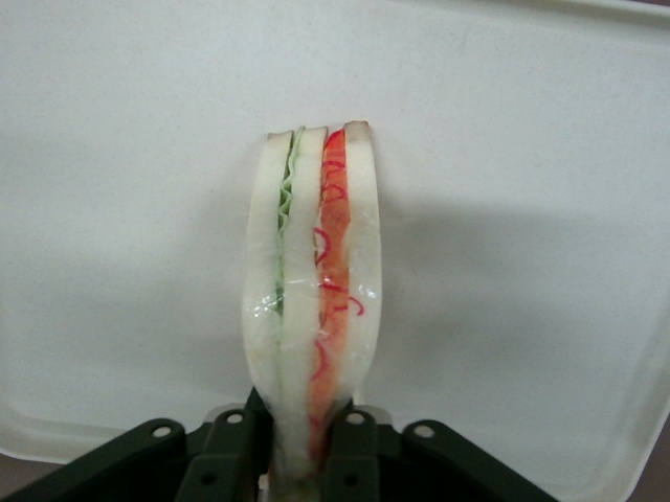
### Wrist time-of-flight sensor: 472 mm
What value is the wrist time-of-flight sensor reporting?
472 mm

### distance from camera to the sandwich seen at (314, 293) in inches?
5.2 inches.

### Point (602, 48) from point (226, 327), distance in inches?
Somewhere around 8.5 inches.

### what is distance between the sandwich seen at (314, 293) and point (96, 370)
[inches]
That's roughly 6.4 inches.

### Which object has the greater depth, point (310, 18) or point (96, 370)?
My answer is point (96, 370).

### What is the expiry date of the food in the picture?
Can't tell from this photo

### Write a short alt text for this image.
Gripper holding a wrapped sandwich over a white tray

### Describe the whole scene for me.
A black two-fingered gripper holds one end of a sandwich in clear wrapping. The sandwich has three pale layers of bread, with a green filling on one side and an orange-red filling on the other. Behind it is a plain white tray with rounded corners, with soft shadows across it.

